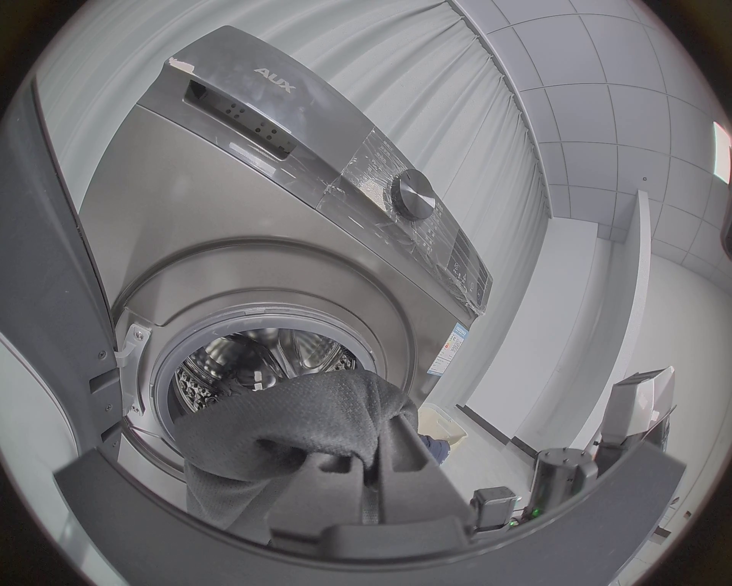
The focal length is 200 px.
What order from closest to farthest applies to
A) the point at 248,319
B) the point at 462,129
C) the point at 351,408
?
the point at 351,408 < the point at 248,319 < the point at 462,129

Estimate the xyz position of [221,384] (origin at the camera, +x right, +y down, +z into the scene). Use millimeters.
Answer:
(-391, 250, 435)

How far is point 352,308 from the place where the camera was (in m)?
0.238

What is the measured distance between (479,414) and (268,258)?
2652 millimetres

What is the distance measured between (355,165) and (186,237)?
16.5 centimetres

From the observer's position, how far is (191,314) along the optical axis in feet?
0.497

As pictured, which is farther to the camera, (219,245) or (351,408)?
(219,245)

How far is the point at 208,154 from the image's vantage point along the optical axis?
11.4 cm

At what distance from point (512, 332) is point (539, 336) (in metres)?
0.312

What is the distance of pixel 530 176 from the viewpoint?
57.30 inches

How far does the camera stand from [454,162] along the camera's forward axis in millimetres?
904

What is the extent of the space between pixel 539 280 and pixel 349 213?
275.6 centimetres

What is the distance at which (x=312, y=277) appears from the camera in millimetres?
203

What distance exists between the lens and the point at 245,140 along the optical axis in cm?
12.4

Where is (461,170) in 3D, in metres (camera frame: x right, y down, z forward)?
(0.539, -0.689, 0.944)

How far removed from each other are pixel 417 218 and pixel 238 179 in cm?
17.9

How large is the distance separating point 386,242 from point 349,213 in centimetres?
5.4

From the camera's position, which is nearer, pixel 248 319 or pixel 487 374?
pixel 248 319

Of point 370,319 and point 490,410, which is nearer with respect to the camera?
point 370,319

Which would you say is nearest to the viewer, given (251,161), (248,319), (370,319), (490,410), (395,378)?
(251,161)

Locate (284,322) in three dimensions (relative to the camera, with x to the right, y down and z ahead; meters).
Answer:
(-0.083, 0.031, 0.193)

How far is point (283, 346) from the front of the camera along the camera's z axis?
0.506 meters

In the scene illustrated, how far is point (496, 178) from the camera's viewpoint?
113.3 cm
